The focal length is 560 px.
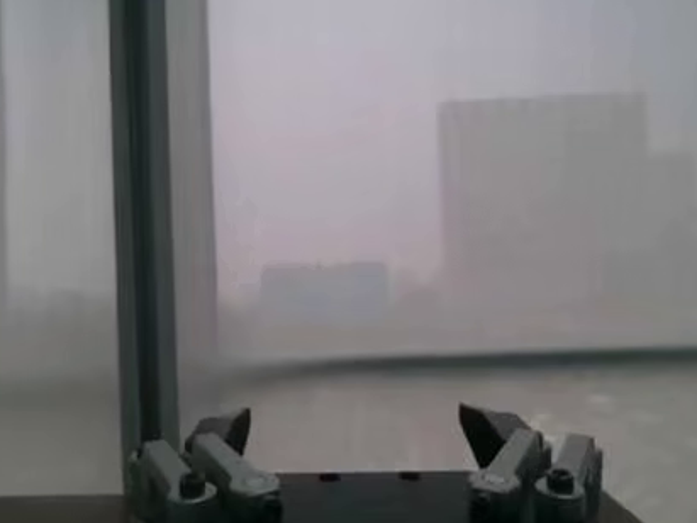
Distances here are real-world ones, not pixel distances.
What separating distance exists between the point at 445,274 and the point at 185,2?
25.05 inches

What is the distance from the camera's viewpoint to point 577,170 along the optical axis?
938 millimetres

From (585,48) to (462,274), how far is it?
42.3 centimetres

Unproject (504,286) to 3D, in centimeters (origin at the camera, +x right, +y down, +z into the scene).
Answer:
(25.6, 4.1, 92.5)

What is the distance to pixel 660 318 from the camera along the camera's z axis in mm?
907

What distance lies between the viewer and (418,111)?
94.9cm

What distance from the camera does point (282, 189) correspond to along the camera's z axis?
95.0cm

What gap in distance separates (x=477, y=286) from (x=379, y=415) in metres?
0.267

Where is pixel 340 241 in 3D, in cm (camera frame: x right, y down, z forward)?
(-1.5, -3.2, 94.3)

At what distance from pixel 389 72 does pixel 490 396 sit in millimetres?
561

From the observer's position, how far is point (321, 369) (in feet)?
3.033

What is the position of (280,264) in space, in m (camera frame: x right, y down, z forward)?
(-0.115, 0.005, 0.944)

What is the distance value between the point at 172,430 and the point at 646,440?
0.772m

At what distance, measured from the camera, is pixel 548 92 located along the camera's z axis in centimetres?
94.6

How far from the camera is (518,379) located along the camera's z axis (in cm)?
90.8

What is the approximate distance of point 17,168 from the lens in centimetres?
95.1

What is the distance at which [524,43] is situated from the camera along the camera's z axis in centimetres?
94.7

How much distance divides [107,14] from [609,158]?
87.8 centimetres
